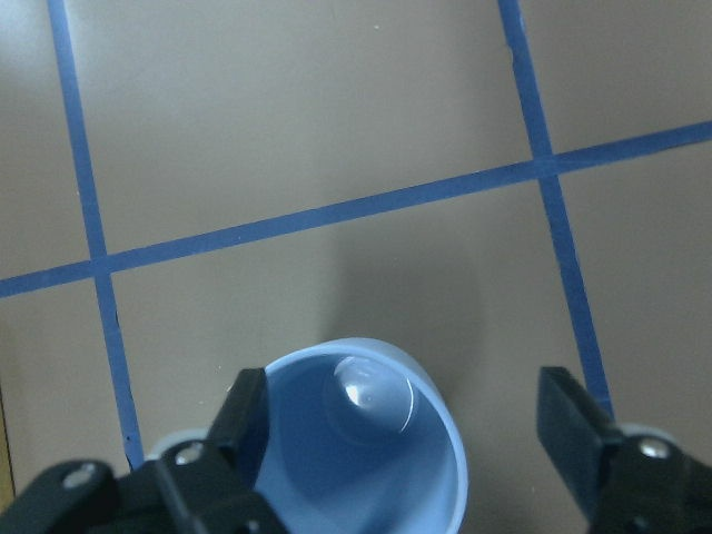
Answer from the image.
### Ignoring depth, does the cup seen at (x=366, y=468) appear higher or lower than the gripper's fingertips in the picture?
lower

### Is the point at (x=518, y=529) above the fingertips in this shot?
no

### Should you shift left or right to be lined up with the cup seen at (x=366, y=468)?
left

